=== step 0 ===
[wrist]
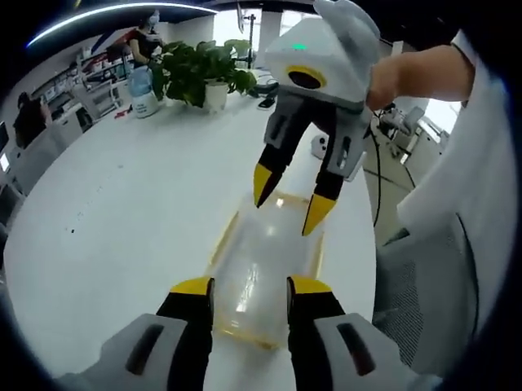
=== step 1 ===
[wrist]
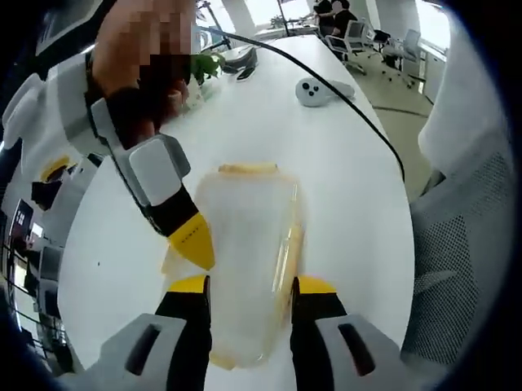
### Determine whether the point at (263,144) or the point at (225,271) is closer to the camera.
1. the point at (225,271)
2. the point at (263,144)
1

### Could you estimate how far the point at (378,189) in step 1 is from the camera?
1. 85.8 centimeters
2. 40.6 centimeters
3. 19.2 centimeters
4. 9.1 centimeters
3

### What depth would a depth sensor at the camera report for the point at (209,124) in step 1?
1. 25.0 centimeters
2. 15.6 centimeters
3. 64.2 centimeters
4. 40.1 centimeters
4

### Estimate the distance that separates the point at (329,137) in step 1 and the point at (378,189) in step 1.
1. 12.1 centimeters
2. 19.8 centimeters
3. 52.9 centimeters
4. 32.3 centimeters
1

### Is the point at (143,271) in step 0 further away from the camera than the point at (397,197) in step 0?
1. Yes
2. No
2

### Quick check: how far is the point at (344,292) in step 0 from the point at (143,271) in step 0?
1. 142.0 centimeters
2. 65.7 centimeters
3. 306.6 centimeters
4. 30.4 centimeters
4

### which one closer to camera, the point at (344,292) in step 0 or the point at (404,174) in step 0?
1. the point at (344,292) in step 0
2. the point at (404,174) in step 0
1

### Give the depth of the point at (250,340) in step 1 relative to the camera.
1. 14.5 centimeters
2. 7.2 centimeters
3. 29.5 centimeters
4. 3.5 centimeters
1

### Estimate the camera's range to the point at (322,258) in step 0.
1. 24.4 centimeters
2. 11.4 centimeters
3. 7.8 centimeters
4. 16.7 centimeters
1

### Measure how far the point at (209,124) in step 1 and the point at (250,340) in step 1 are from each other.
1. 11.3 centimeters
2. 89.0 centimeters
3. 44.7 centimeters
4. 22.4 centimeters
3

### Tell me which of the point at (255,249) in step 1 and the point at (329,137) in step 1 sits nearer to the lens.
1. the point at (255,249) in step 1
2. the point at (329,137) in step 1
1

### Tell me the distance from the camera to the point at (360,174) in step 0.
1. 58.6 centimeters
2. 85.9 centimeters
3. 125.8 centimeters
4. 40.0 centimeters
4

